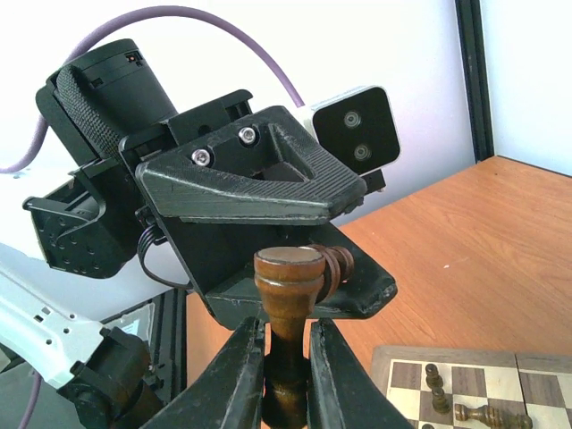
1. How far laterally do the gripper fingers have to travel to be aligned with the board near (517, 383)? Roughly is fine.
right 21 centimeters
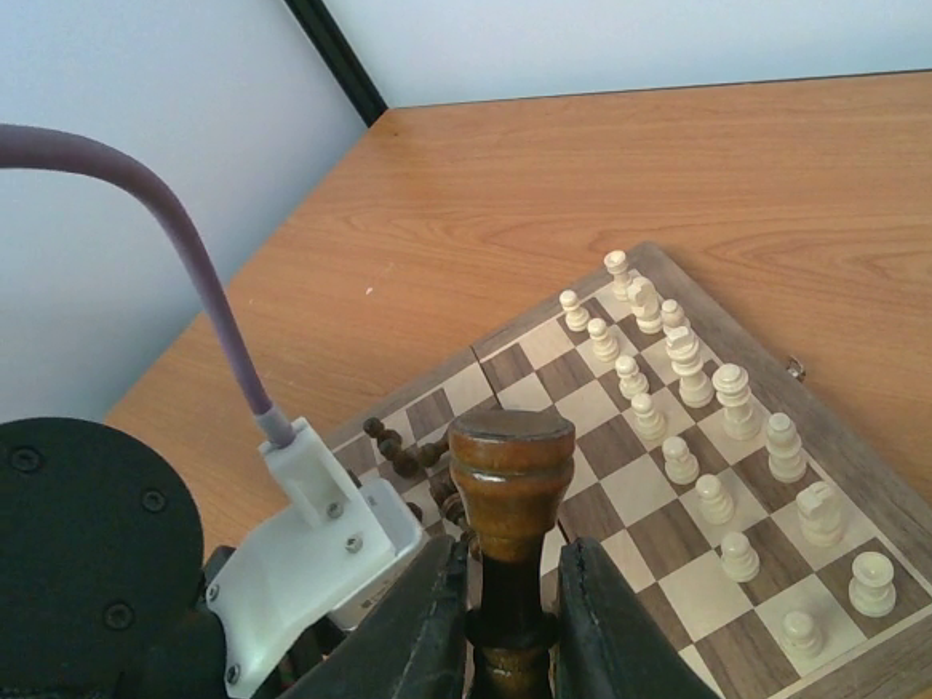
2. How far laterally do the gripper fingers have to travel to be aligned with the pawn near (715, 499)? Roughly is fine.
right 9 centimeters
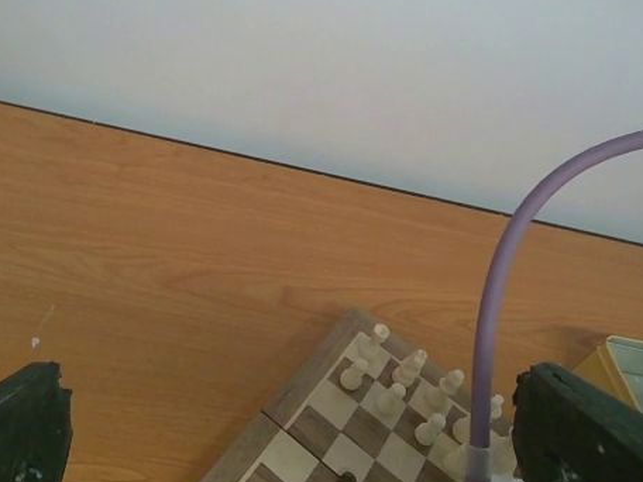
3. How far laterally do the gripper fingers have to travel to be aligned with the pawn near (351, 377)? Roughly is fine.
right 5 centimeters
